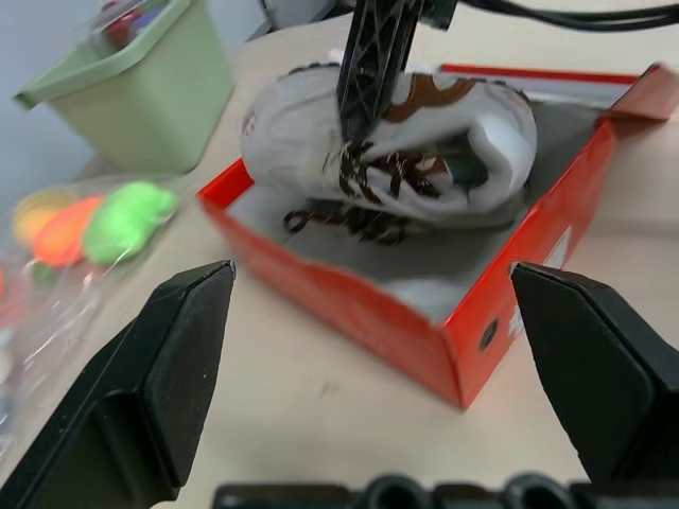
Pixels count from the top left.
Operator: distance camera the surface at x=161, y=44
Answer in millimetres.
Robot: About 444 millimetres
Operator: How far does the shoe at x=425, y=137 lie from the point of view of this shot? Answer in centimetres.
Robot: About 18.3 centimetres
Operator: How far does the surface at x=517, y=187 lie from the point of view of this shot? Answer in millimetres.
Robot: About 178 millimetres
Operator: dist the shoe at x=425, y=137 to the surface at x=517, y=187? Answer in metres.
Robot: About 0.045 metres
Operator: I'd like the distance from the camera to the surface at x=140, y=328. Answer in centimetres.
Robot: About 6.8 centimetres
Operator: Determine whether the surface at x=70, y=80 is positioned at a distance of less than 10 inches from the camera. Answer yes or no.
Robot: No
